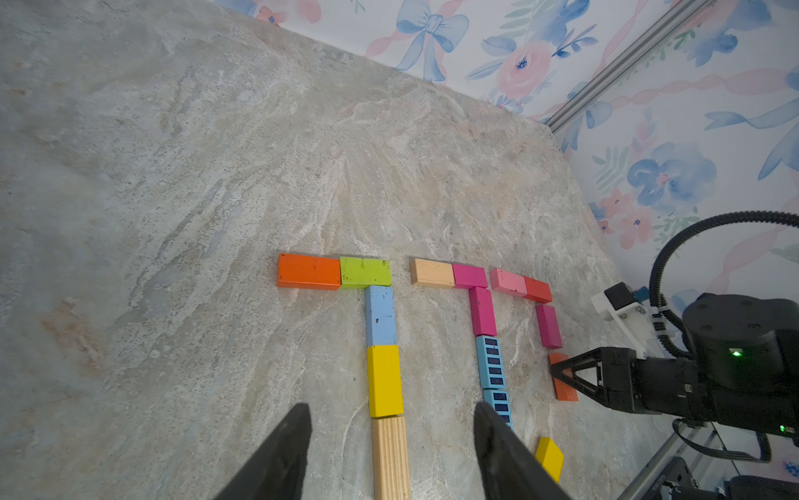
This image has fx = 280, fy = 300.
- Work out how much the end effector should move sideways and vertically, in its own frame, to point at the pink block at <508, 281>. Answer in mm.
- 174 millimeters to the right / 137 millimeters down.
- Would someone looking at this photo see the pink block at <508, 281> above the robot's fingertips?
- Yes.
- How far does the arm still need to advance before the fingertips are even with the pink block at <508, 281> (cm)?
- Roughly 29.8 centimeters.
